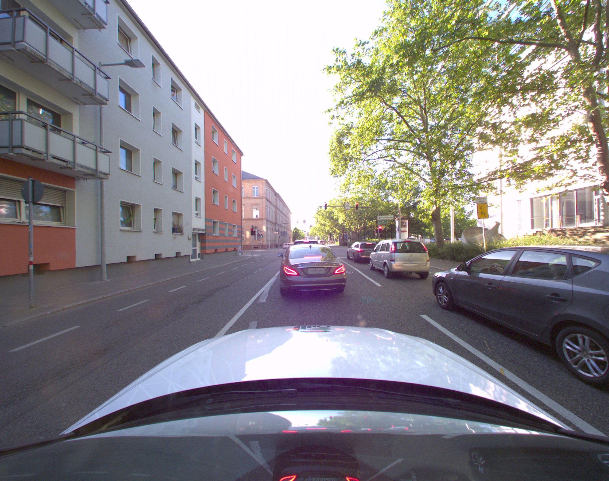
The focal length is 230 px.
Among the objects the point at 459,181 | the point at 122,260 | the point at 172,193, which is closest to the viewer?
the point at 122,260

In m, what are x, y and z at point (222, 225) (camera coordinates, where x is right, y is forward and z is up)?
(-8.23, 21.85, 1.33)

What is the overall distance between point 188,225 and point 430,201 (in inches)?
696

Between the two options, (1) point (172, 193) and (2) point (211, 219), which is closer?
(1) point (172, 193)

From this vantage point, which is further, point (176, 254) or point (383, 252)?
point (176, 254)

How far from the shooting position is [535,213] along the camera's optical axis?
2263 centimetres

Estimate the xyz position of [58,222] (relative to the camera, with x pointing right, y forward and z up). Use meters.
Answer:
(-8.79, 8.00, 0.56)

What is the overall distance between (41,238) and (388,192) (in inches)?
1826

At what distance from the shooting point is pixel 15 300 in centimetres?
625

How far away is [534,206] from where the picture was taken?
74.0 ft

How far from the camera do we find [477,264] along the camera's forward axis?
4222 mm

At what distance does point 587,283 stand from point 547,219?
2698cm

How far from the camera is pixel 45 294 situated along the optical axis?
22.3 feet

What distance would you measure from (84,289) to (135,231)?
13.2 feet

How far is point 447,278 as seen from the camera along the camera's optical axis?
4.91 m

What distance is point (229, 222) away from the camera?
23.7 m

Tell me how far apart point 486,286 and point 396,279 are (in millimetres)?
5033

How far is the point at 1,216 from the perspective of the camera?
654 cm

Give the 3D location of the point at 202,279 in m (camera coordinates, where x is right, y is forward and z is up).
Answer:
(-4.68, 10.03, -1.74)

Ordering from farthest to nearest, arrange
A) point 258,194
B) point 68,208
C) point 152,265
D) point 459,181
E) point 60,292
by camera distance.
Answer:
point 258,194
point 459,181
point 152,265
point 68,208
point 60,292

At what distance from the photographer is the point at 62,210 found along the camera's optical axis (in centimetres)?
818

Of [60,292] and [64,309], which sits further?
[60,292]

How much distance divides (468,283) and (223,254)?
21.2 meters
